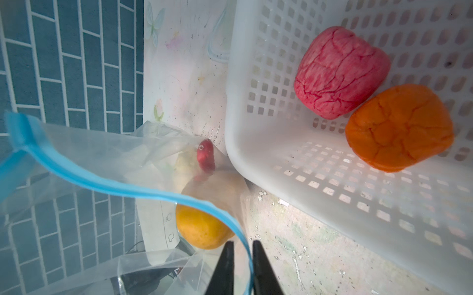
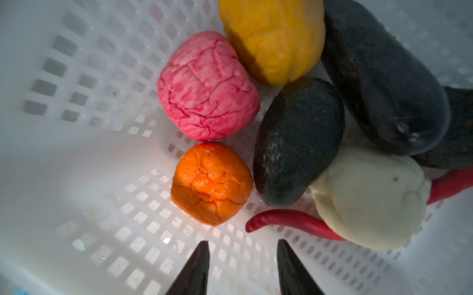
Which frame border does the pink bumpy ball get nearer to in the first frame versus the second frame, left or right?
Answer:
right
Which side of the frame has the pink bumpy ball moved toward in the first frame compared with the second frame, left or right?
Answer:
right
